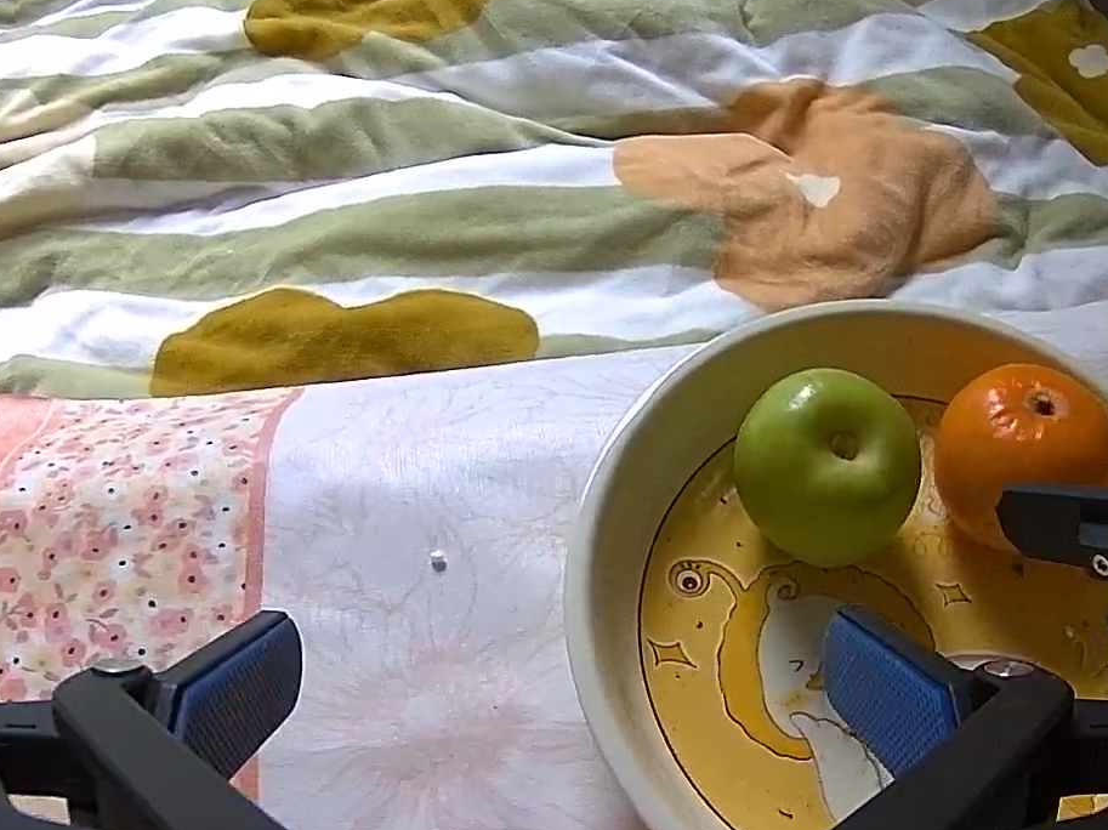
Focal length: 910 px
1. If a marble started at the green apple at 828,453 and rolled straight toward the left edge of the photo, would it cross the photo's centre line?
yes
2. To find the green apple at 828,453 in a copy of this photo flipped top-to-bottom, should you look on the left or right?
right
